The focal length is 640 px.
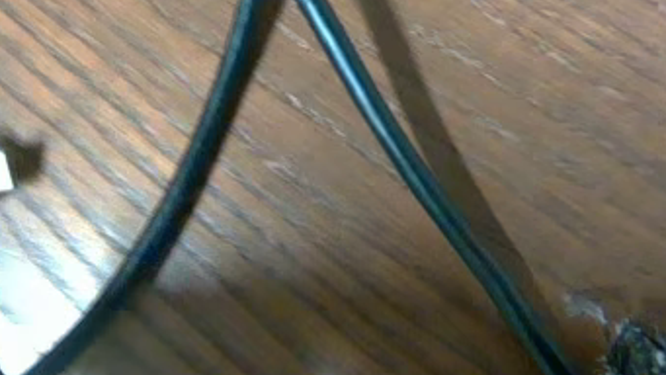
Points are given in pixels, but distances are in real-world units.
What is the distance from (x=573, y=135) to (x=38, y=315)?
0.339 ft

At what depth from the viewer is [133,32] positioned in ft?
0.400

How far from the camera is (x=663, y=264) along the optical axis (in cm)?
11.0

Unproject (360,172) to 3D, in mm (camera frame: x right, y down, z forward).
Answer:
(5, -3, 115)

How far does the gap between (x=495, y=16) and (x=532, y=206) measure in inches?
1.37

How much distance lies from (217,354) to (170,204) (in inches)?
1.13

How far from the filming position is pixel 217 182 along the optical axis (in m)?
0.117

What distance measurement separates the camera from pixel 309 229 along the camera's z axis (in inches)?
4.53

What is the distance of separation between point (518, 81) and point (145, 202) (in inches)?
2.83

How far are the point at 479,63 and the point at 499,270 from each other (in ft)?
0.120

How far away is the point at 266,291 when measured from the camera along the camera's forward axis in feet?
0.375

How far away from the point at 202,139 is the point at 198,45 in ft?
0.062

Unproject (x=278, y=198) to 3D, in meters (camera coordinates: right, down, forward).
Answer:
(-0.010, 0.002, 0.116)

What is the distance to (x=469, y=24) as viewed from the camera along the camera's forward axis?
0.117 m

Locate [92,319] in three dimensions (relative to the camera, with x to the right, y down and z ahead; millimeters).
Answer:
(-45, 24, 115)

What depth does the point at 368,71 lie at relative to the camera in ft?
0.377

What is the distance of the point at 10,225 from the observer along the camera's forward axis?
120mm

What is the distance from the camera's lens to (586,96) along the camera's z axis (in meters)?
0.114
